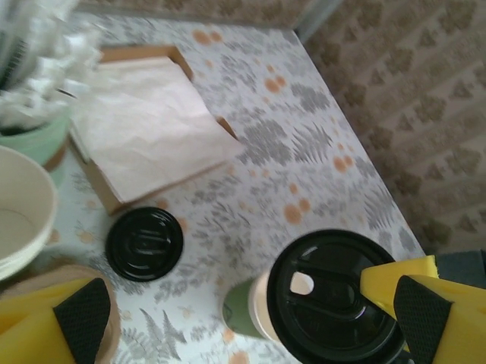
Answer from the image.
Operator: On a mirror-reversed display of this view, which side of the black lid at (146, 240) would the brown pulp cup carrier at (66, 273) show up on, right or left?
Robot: right
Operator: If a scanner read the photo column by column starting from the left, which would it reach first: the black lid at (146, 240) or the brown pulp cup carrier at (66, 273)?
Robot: the brown pulp cup carrier
